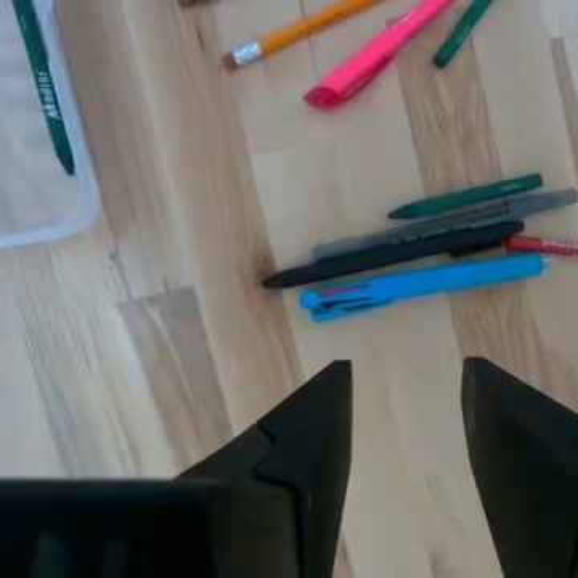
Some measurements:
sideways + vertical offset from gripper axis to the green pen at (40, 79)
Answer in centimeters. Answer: 16.0cm left, 6.7cm up
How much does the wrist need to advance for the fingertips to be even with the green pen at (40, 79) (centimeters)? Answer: approx. 16.1cm
